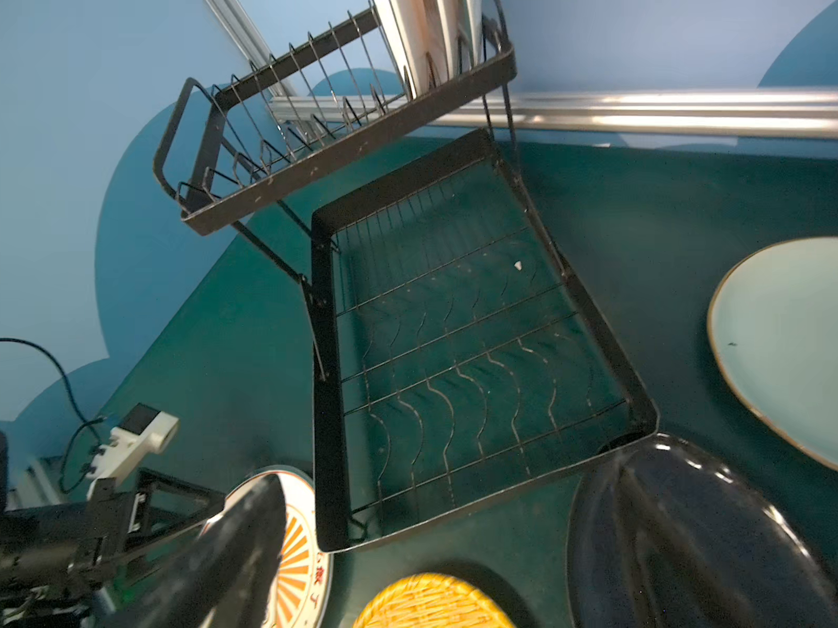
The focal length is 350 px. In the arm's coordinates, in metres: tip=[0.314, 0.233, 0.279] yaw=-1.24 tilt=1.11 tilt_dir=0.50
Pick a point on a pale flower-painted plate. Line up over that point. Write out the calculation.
Pale flower-painted plate: pixel (826, 310)
Spot straight below the gripper: (537, 532)
Error right in the image ≈ 0.271 m
Error up in the image ≈ 0.143 m
Image right, in the arm's axes = (cos(yaw), sin(yaw)) = (cos(-1.24), sin(-1.24)) = (0.325, -0.946)
Image up, in the arm's axes = (-sin(yaw), cos(yaw)) = (0.946, 0.325)
Move = error right × image right + error up × image up = 0.271 × (0.325, -0.946) + 0.143 × (0.946, 0.325) = (0.223, -0.210) m
Target = tip + move = (0.314, 0.233) + (0.223, -0.210) = (0.537, 0.023) m
Length of the move = √(0.223² + (-0.210)²) = 0.306 m
Lined up to begin with (within 0.02 m)? 0.306 ≥ 0.02, so no
